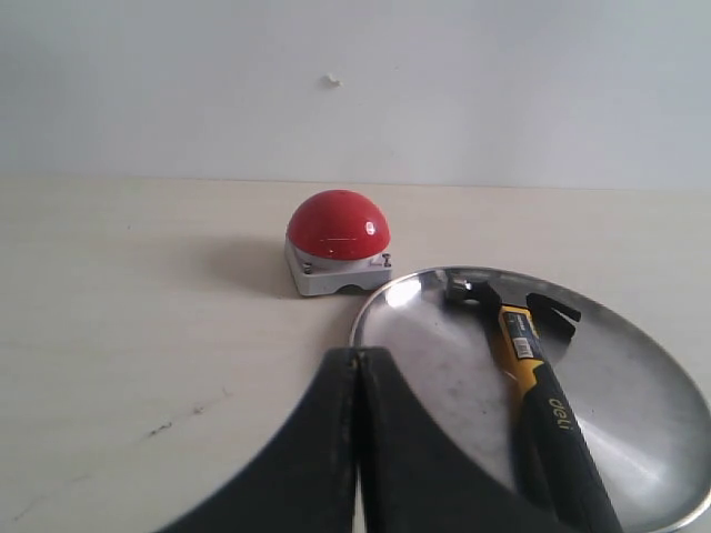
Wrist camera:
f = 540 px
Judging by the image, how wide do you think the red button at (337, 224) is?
8.6 cm
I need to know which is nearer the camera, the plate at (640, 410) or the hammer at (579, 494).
the hammer
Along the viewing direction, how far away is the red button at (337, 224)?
46.1 cm
